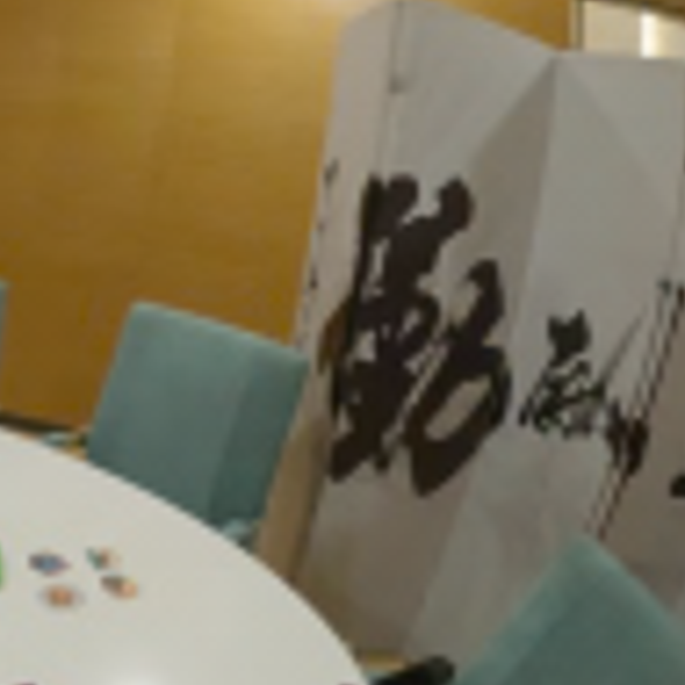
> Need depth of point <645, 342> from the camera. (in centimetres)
124 centimetres or so.
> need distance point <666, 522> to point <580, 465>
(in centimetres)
It's about 28 centimetres.
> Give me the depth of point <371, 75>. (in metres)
Roughly 1.42 metres from the viewpoint.
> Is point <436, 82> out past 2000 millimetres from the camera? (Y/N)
N
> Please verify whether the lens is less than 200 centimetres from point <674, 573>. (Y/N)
Y
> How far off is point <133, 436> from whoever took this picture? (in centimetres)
Around 143 centimetres.
